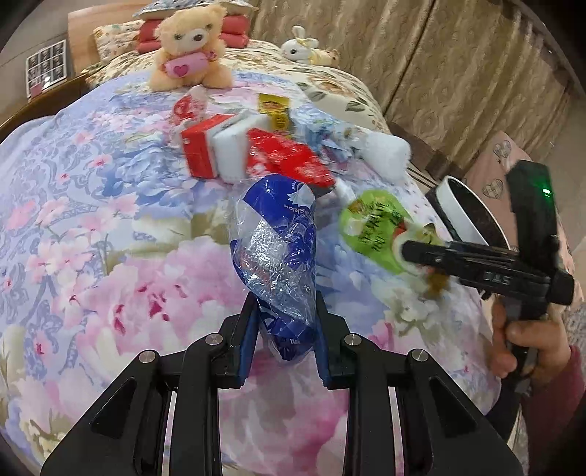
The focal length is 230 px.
Does the teddy bear seen at (192, 65) have to move farther from or closer to the camera to get to the blue wrapper seen at (273, 229)?
closer
with the blue wrapper seen at (273, 229) as reference, is the teddy bear seen at (192, 65) up or down in the image
up
Would the gripper, opening to 20 millimetres, be wide enough for the blue wrapper seen at (273, 229)?
no
